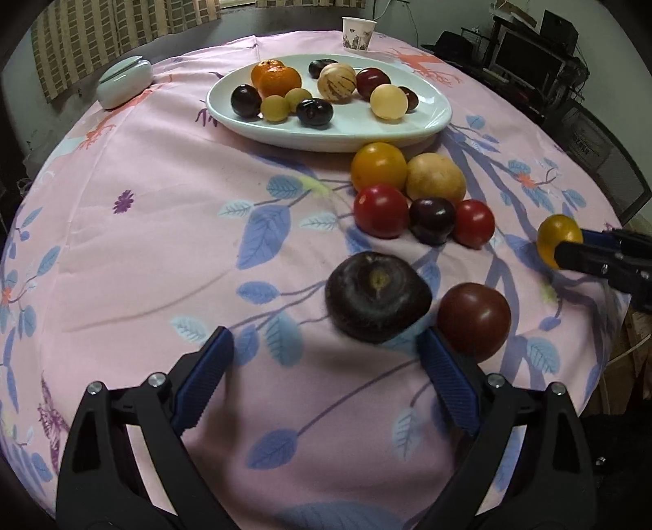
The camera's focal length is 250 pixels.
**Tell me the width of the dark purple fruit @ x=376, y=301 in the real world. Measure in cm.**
Probably around 5 centimeters.

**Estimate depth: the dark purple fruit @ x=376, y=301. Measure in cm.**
Maybe 11 centimeters.

